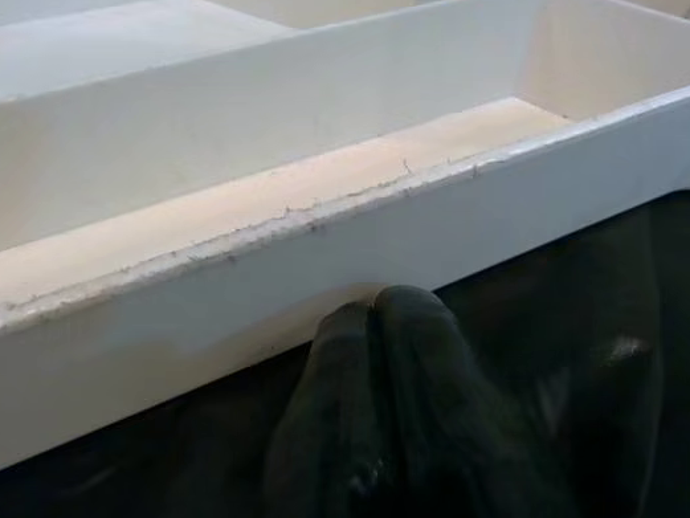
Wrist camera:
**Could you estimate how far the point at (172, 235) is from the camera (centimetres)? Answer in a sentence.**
The range from the camera to the point at (172, 235) is 13.4 cm.

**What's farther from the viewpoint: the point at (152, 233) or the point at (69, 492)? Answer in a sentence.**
For the point at (152, 233) versus the point at (69, 492), the deeper object is the point at (152, 233).

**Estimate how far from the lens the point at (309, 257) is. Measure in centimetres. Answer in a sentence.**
The point at (309, 257) sits 8.1 cm from the camera.

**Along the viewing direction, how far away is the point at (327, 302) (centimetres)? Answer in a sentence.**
The distance from the camera to the point at (327, 302) is 9.5 cm.

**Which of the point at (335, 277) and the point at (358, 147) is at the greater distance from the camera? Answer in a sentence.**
Of the point at (335, 277) and the point at (358, 147), the camera is farther from the point at (358, 147).

